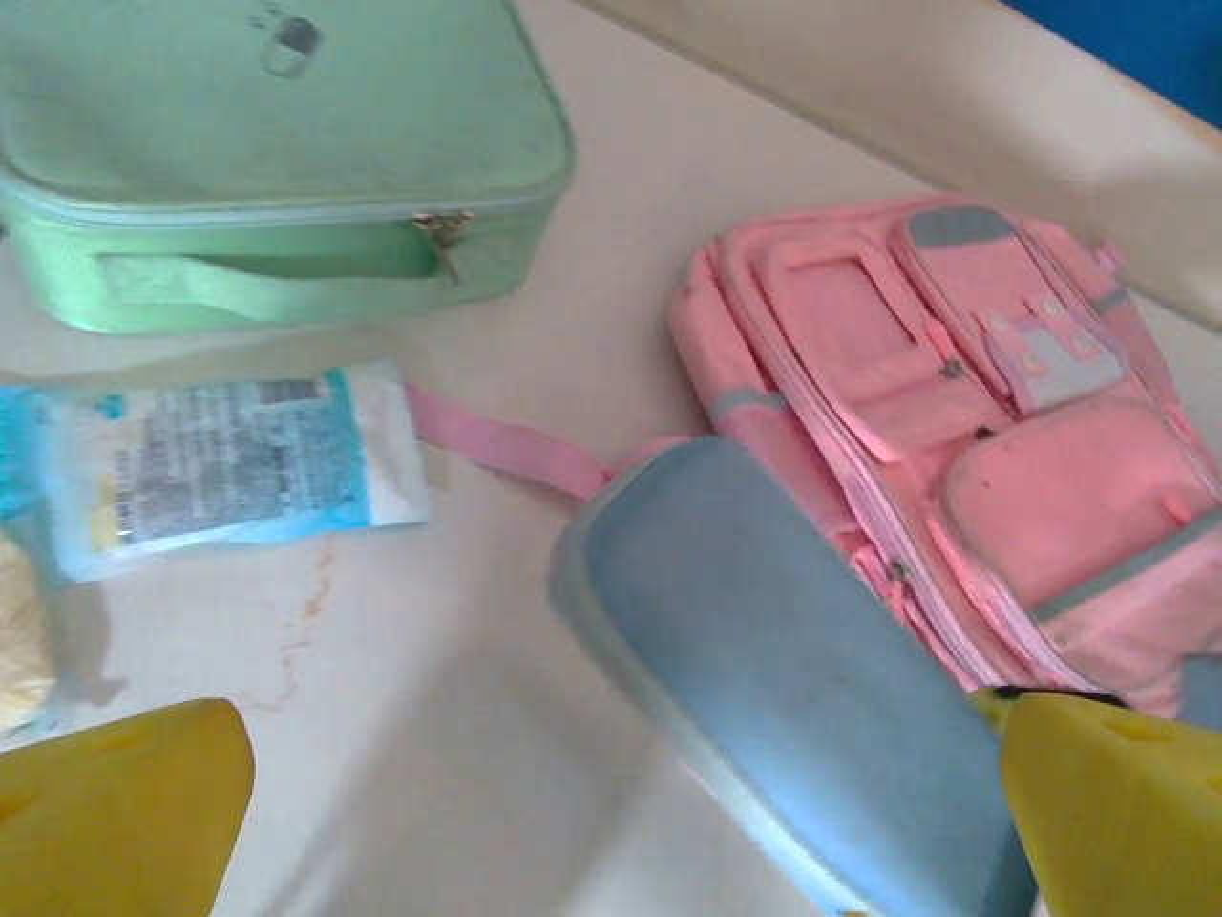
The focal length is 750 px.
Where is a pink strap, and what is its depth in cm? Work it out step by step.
Location: (506, 438)
Endpoints: (496, 470), (512, 425)
Size in pixels = √((512 − 496)² + (470 − 425)²) = 48 px
Physical size ≈ 2.5 cm
Depth = focal length × physical size / size in pixels = 750 × 2.5 / 48 = 39.1 cm
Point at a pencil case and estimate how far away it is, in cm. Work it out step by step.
Location: (802, 671)
Endpoints: (712, 796), (902, 627)
Size in pixels = √((902 − 712)² + (796 − 627)²) = 254 px
Physical size ≈ 7.5 cm
Depth = focal length × physical size / size in pixels = 750 × 7.5 / 254 = 22.1 cm
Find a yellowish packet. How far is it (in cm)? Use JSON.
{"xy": [18, 650], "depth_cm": 27.7}
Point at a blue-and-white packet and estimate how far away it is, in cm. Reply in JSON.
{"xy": [210, 467], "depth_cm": 32.8}
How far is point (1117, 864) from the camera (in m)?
0.07
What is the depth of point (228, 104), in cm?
32.5
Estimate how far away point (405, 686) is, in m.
0.33
